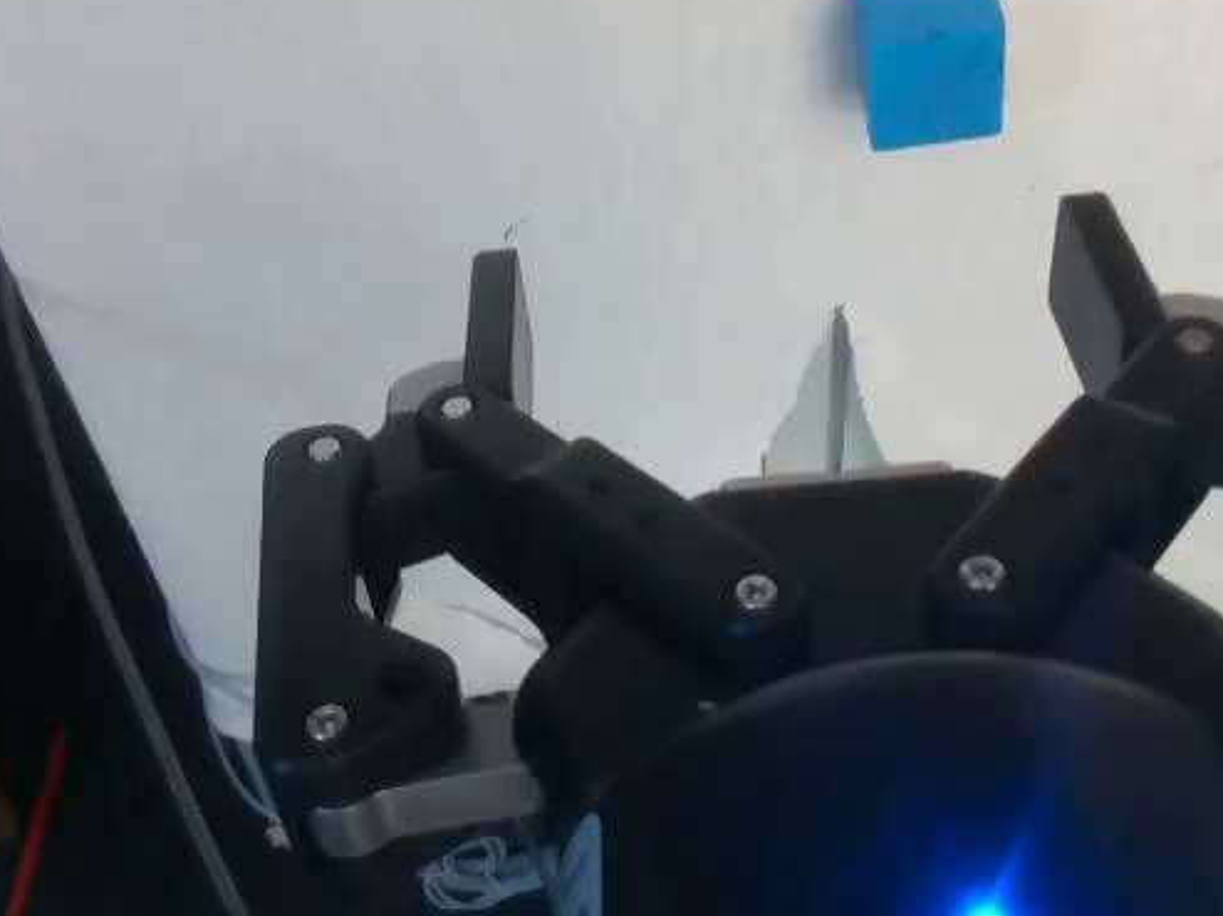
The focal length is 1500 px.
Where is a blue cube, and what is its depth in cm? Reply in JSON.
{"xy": [927, 50], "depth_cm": 54.2}
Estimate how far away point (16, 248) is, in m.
0.69
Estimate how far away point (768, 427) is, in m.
0.76
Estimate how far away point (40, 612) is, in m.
1.27
